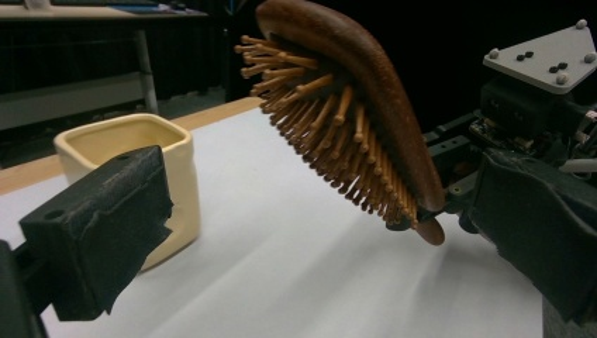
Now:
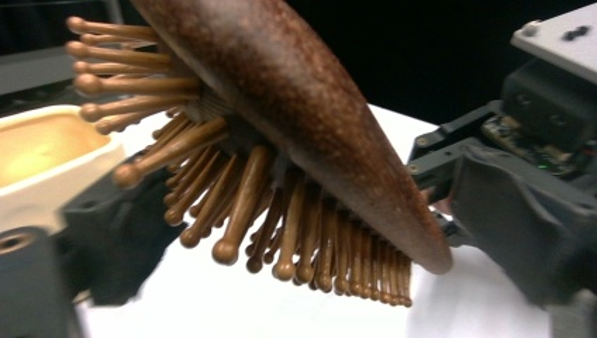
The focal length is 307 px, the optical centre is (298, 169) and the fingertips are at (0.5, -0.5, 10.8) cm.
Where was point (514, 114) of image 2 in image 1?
[490, 116]
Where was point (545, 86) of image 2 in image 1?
[511, 93]
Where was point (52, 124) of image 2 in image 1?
[132, 129]
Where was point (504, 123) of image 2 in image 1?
[485, 123]
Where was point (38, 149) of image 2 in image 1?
[121, 147]
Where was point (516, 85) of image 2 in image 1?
[488, 93]
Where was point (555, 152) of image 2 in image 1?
[522, 142]
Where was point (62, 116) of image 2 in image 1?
[141, 122]
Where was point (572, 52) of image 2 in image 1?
[523, 68]
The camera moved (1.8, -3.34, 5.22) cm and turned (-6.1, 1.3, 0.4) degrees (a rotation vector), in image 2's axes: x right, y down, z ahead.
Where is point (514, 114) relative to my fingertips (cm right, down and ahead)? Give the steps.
Same point in image 1: (490, 116)
Lens distortion: small
Corrected for the turn = (490, 116) rotated by (6.1, -1.3, -0.4) degrees = (485, 81)
Disparity in y = 81 - 114 = -33 px
Pixels from centre = 81 - 169 = -88 px
Depth = (focal length * move down - pixels from centre * move ahead) / disparity = (307 * (-3.34) - (-88) * 5.22) / (-33) = (-1025.38 - (-459.36)) / (-33) = -566.02 / (-33) = 17.2 cm
Right of the camera = (x - centre x) * depth / focal length = (514 - 298) * 17.2 / 307 = 12.1 cm
Down from the camera = (y - centre y) * depth / focal length = (114 - 169) * 17.2 / 307 = -3.1 cm
From the fingertips = (right, down, depth) - fingertips = (12.1, -3.1, 17.2) - (0.5, -0.5, 10.8) = (11.6, -2.6, 6.4) cm
Would closing now pinch that exact spot? no
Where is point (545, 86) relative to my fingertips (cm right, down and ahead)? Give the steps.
Same point in image 1: (511, 93)
Lens distortion: small
Corrected for the turn = (511, 93) rotated by (6.1, -1.3, -0.4) degrees = (507, 57)
Disparity in x = 507 - 545 = -38 px
Pixels from centre = 507 - 298 = 209 px
Depth = (focal length * move right - pixels from centre * move ahead) / disparity = (307 * 1.8 - 209 * 5.22) / (-38) = (552.6 - 1090.98) / (-38) = -538.38 / (-38) = 14.2 cm
Right of the camera ~ 11.6 cm
Down from the camera ~ -3.8 cm
From the fingertips = (right, down, depth) - fingertips = (11.6, -3.8, 14.2) - (0.5, -0.5, 10.8) = (11.1, -3.3, 3.4) cm
Would closing now pinch that exact spot? no
